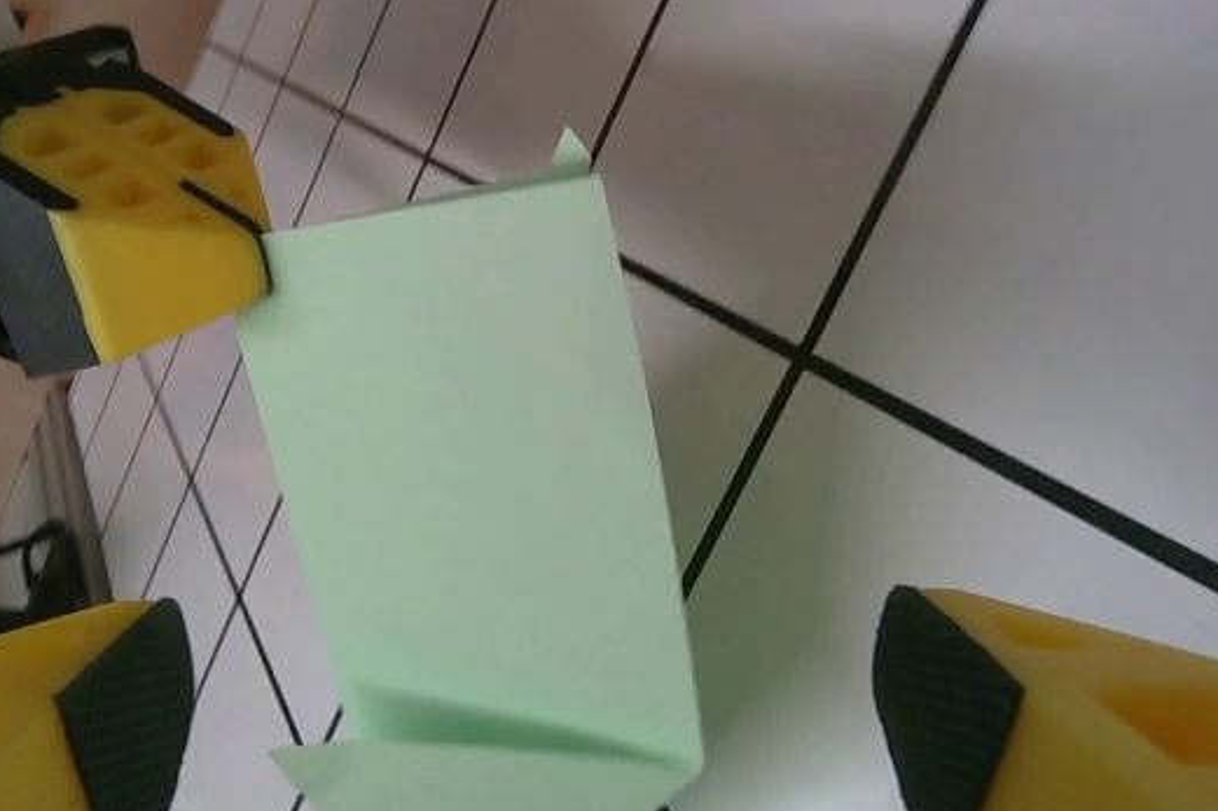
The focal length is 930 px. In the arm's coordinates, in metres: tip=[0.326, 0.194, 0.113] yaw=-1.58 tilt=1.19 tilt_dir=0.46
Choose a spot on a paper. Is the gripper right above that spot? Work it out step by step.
Paper: pixel (445, 349)
Where the gripper would land: (1001, 708)
Error right in the image ≈ -0.049 m
Error up in the image ≈ 0.060 m
Image right, in the arm's axes = (cos(yaw), sin(yaw)) = (cos(-1.58), sin(-1.58)) = (-0.009, -1.000)
Image up, in the arm's axes = (-sin(yaw), cos(yaw)) = (1.000, -0.009)
Move = error right × image right + error up × image up = -0.049 × (-0.009, -1.000) + 0.060 × (1.000, -0.009) = (0.060, 0.048) m
New position = tip + move = (0.326, 0.194) + (0.060, 0.048) = (0.386, 0.242) m
Length of the move = √(0.060² + 0.048²) = 0.077 m
Lined up (within 0.02 m)? 0.077 ≥ 0.02, so no
